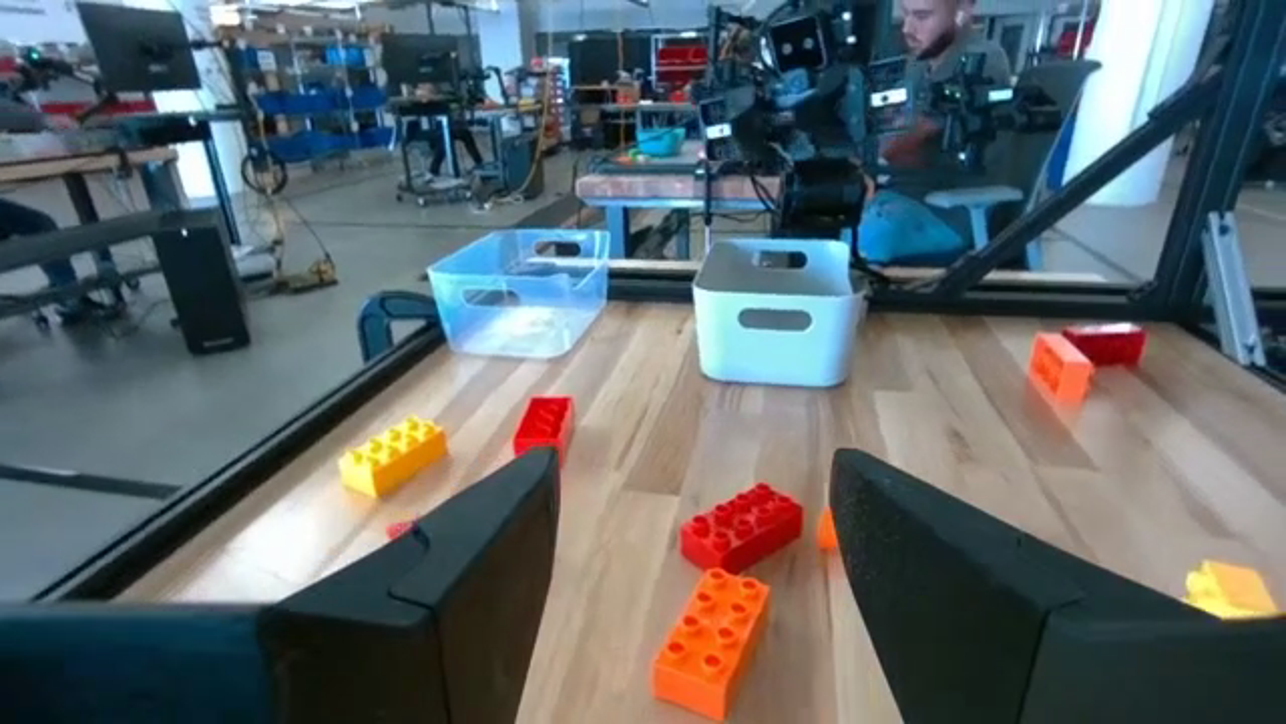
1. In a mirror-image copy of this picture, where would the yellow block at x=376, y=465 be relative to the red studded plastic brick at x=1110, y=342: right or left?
right
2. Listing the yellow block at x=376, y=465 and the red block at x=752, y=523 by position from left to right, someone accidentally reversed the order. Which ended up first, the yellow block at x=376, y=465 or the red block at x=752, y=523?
the red block
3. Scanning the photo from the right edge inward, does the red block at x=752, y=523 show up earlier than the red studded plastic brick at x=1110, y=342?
no
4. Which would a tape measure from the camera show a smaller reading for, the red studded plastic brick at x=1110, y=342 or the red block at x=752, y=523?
the red block
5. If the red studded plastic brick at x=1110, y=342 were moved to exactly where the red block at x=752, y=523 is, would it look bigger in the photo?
yes
